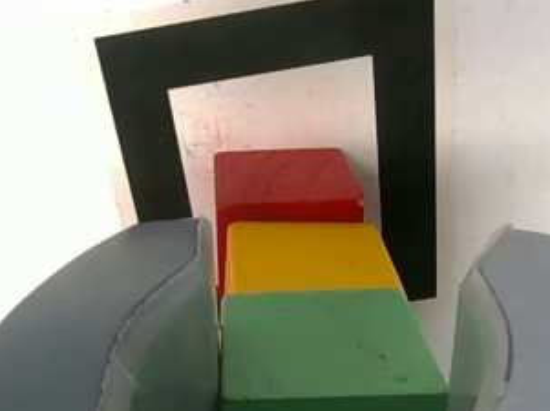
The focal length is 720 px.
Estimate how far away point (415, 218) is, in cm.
23.7
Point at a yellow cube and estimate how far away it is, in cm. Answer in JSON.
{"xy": [273, 258], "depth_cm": 17.1}
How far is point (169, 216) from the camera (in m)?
0.24
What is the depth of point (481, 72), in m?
0.21
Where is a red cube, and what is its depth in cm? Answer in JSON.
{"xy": [304, 185], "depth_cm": 20.1}
